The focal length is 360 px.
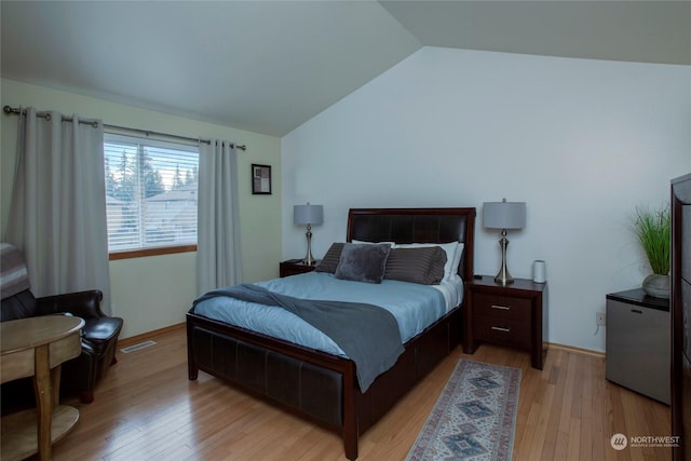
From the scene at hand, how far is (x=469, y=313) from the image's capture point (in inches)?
127

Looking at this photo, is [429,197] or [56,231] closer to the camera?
[56,231]

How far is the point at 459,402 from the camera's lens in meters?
2.44

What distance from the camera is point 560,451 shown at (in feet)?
6.29

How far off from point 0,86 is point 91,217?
1.13 m

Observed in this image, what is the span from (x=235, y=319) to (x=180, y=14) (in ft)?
7.19

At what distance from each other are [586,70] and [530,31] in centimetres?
70

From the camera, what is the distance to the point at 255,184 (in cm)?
471

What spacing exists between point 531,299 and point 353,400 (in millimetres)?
1813

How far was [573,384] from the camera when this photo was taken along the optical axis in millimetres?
2637

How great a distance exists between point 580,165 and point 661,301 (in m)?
1.24

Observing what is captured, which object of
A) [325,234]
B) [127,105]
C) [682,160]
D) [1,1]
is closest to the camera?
[1,1]

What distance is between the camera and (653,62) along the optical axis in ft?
9.07

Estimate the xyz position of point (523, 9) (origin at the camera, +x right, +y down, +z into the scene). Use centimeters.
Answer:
(120, -149, 243)

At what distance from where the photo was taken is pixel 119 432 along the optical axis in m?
2.15

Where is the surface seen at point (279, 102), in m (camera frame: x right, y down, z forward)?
(-0.76, -1.47, 4.13)

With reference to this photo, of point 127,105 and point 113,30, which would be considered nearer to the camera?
point 113,30

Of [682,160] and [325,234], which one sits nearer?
[682,160]

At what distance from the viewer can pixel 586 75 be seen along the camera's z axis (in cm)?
305

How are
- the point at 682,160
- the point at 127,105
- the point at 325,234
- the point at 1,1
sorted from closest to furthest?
the point at 1,1 → the point at 682,160 → the point at 127,105 → the point at 325,234

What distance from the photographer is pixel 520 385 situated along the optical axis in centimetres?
263

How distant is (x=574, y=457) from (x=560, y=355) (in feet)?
4.79

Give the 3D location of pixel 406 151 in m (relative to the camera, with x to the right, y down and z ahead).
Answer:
(0.68, -0.88, 4.05)
